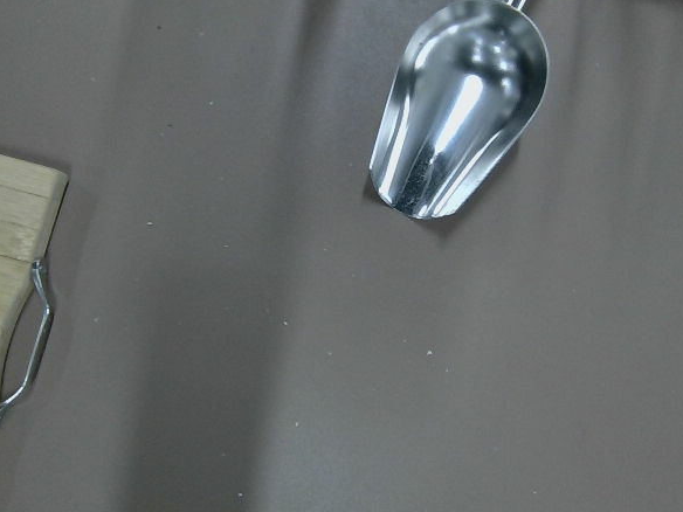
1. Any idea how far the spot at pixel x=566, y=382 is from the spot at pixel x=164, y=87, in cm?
35.5 cm
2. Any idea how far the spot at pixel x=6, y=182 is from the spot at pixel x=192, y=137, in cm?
12.5 cm
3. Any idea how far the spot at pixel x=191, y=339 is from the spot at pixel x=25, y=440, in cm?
12.8 cm
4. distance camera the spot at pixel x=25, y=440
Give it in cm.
36.8 cm
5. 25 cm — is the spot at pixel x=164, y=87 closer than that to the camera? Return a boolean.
False
